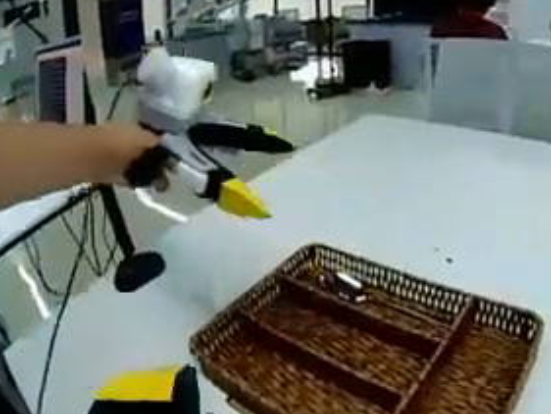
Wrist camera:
Q1. Work out whether pixel 169,34 or pixel 412,136 is the more distant one.
A1. Pixel 169,34

Q2. Estimate the camera's range to pixel 353,236. (in metres)
A2. 0.708 m

Q3. Note to self: check how much farther pixel 414,26 is from the camera than pixel 126,326. (in metres)
A3. 3.544 m

Q4. How far does the camera sit from pixel 428,307? (in metres)
A4. 0.509 m

Q5. Find the depth of pixel 544,148. (in metres)
A5. 0.900 m

